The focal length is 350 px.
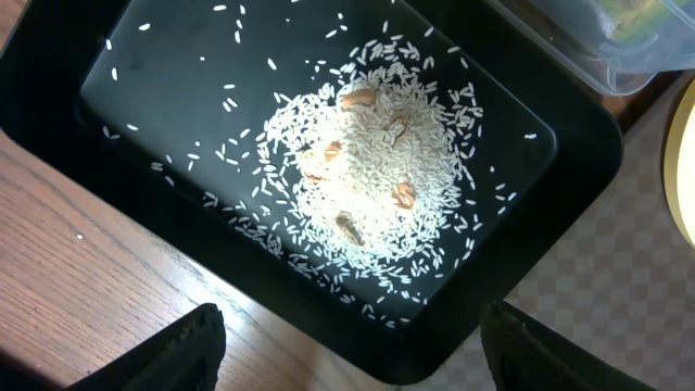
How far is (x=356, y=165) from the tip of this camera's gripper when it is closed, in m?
0.12

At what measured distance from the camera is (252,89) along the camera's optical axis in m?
0.20

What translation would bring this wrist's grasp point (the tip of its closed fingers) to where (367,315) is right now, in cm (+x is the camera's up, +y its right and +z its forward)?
(-4.6, 1.3, 14.0)

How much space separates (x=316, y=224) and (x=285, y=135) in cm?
5.7

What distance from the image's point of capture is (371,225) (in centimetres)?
21.8

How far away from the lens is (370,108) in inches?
7.95

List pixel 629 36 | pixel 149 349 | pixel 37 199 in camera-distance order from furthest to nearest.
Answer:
1. pixel 37 199
2. pixel 629 36
3. pixel 149 349

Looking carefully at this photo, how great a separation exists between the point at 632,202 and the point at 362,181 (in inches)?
6.79

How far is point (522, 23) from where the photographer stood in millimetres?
194

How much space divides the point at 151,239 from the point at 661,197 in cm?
32.5

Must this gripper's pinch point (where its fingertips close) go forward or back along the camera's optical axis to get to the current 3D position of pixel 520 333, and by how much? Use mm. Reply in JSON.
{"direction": "back", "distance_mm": 20}

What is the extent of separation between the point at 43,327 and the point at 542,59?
345 mm

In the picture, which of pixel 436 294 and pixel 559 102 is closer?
pixel 559 102

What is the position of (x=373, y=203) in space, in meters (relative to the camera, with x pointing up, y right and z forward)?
(-0.004, 0.014, 0.213)

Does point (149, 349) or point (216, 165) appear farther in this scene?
point (216, 165)

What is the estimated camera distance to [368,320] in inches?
9.24

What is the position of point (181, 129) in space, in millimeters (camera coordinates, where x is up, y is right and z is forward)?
(39, -99, 207)

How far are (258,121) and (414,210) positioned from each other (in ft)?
0.35

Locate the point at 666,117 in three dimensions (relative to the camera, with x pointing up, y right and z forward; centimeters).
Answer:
(4.7, 19.0, 20.9)

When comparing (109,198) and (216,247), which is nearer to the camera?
(109,198)

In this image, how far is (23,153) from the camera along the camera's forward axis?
0.21 meters

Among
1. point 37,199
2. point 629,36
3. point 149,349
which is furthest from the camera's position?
point 37,199

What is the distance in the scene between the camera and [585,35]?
18.4 cm

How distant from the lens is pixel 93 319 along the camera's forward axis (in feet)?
0.77

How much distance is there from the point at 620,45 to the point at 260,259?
0.757ft

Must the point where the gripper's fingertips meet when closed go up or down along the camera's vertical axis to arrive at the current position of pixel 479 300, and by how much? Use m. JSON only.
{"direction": "down", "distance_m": 0.027}

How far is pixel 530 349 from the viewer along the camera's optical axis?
0.07 metres
